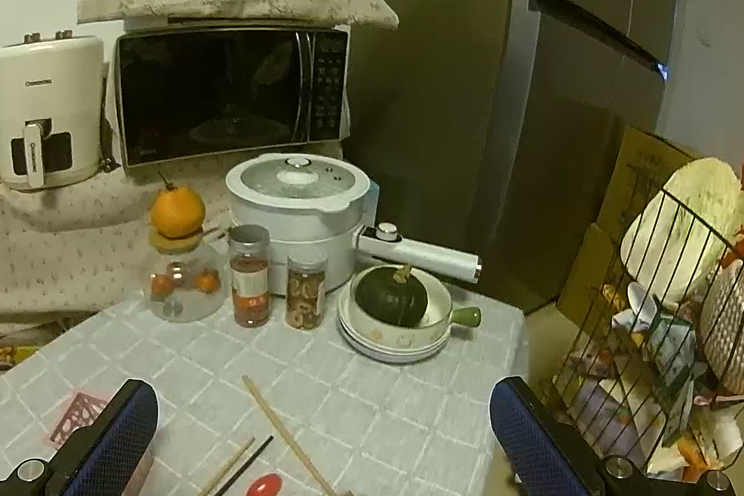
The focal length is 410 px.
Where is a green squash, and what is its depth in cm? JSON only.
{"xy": [390, 295], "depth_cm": 54.2}
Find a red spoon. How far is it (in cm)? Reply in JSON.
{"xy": [265, 487], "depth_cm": 38.8}
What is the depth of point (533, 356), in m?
0.96
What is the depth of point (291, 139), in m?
0.80
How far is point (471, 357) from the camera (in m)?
0.58
